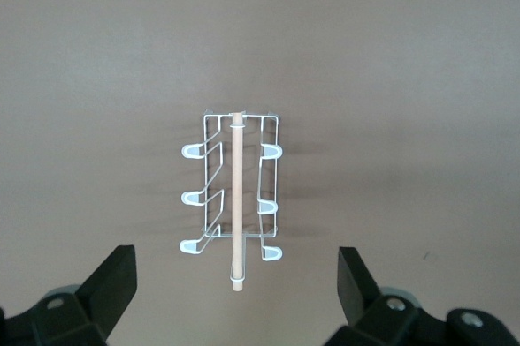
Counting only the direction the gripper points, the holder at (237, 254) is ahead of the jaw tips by 295 mm.
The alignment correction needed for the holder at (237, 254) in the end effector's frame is 19 mm left and 125 mm down.
